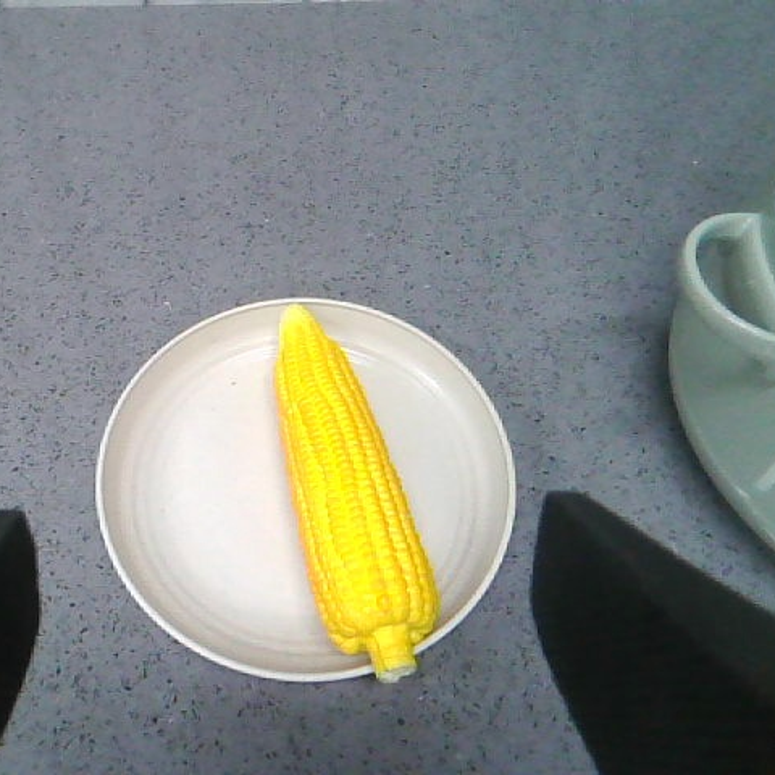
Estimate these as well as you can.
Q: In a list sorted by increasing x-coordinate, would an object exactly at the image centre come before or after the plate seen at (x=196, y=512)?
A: after
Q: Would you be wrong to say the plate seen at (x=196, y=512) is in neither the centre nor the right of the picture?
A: no
